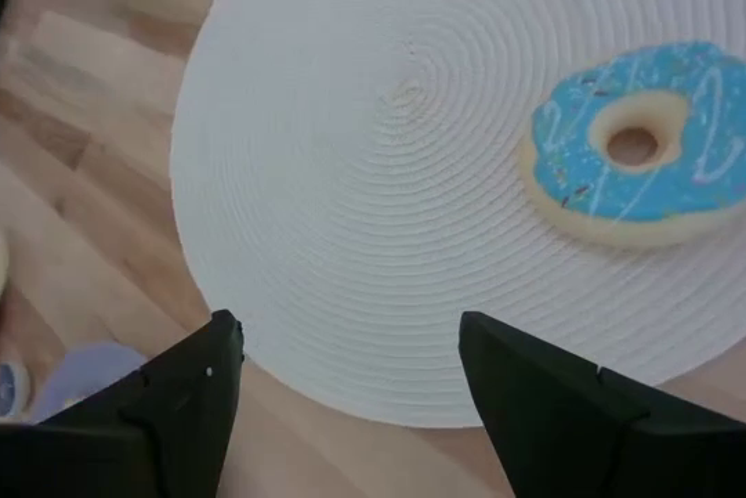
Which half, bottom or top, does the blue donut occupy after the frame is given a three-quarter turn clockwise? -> top
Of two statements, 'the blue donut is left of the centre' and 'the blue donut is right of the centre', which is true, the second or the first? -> the second
